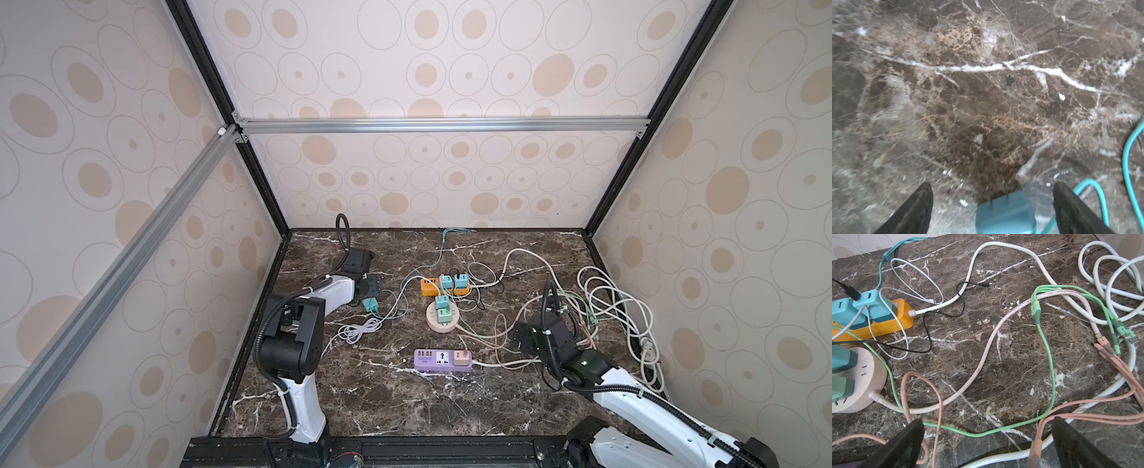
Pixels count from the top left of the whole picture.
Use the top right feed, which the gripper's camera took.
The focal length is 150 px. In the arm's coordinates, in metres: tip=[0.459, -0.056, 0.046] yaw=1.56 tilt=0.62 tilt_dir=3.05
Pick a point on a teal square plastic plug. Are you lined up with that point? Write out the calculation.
Teal square plastic plug: pixel (1003, 218)
Going straight down, the gripper lands at: (988, 175)
Error right in the picture: about 0.009 m
Error up in the picture: about -0.020 m
Picture right, in the arm's axes = (cos(yaw), sin(yaw)) = (cos(1.56), sin(1.56)) = (0.011, 1.000)
Picture up, in the arm's axes = (-sin(yaw), cos(yaw)) = (-1.000, 0.011)
Move = error right * picture right + error up * picture up = 0.009 * (0.011, 1.000) + (-0.020) * (-1.000, 0.011) = (0.020, 0.009) m
Target = tip + move = (0.459, -0.056) + (0.020, 0.009) = (0.479, -0.047) m
Distance to move = sqrt(0.020^2 + 0.009^2) = 0.022 m
Lined up (within 0.02 m)? 0.022 >= 0.02, so no
